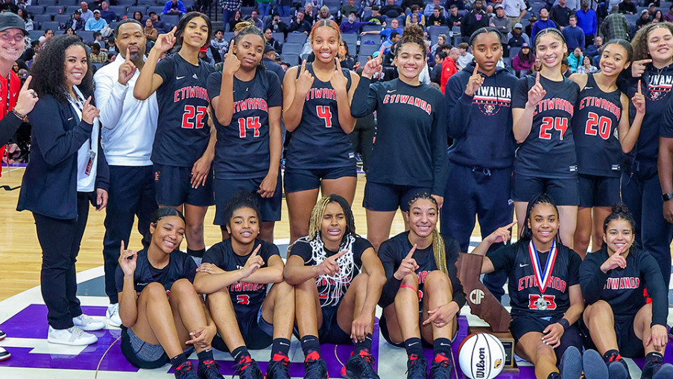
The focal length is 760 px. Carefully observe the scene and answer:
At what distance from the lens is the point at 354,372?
359 centimetres

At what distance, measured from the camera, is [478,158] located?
4476mm

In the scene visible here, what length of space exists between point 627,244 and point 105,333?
2.90 m

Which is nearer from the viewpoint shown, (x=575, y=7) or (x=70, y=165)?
(x=70, y=165)

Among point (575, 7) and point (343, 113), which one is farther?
point (575, 7)

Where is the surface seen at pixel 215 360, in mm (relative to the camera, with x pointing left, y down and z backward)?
(596, 840, -3732)

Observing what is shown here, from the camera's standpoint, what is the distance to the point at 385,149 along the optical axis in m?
4.34

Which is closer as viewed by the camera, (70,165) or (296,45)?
(70,165)

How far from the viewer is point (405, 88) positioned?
14.3 ft

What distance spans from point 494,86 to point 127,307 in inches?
94.6

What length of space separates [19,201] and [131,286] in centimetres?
86

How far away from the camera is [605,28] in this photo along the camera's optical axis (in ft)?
21.5

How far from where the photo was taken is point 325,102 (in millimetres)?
4340

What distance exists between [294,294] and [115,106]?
1.45 metres

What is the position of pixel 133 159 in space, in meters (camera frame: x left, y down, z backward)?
(1.13, -0.17, -4.26)

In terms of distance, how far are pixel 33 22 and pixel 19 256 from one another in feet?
40.0

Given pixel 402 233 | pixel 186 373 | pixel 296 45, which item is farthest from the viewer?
pixel 296 45

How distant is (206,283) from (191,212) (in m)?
0.86

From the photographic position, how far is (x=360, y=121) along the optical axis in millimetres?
7115

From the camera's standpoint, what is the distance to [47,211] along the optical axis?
386cm

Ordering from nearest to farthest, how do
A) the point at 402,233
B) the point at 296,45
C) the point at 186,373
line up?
the point at 186,373 → the point at 402,233 → the point at 296,45

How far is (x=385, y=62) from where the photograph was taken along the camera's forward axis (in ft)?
40.6

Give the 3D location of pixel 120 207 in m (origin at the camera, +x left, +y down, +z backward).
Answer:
(1.21, 0.10, -4.29)
